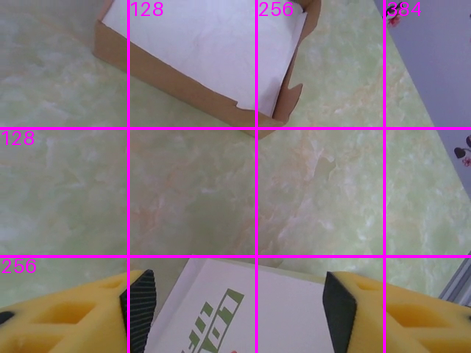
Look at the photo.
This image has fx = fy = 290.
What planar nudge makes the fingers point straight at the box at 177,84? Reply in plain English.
2.5 inches left and 0.5 inches up to line up with the box at 177,84.
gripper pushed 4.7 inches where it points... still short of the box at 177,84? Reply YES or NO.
YES
